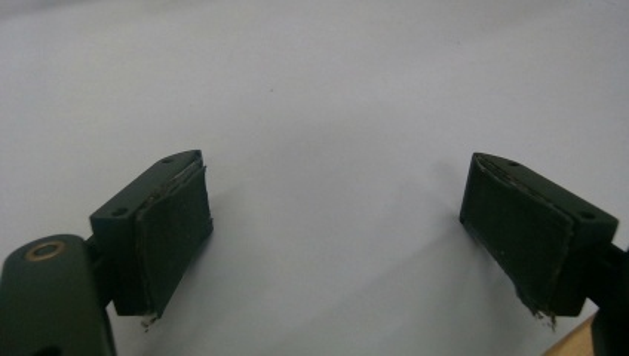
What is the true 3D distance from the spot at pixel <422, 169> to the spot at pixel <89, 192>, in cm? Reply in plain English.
About 11.3 cm.
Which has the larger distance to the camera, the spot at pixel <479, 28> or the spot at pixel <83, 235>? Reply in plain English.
The spot at pixel <479, 28> lies farther out.
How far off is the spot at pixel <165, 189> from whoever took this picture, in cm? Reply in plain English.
I'd estimate 6.8 cm.
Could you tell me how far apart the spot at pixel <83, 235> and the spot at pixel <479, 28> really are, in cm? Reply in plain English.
I get 19.3 cm.
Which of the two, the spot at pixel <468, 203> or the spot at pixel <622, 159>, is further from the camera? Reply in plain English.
The spot at pixel <622, 159> sits farther back.
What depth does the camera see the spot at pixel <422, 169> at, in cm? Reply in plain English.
Somewhere near 11.3 cm.
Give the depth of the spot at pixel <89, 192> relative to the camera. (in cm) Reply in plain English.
Estimated at 10.5 cm.
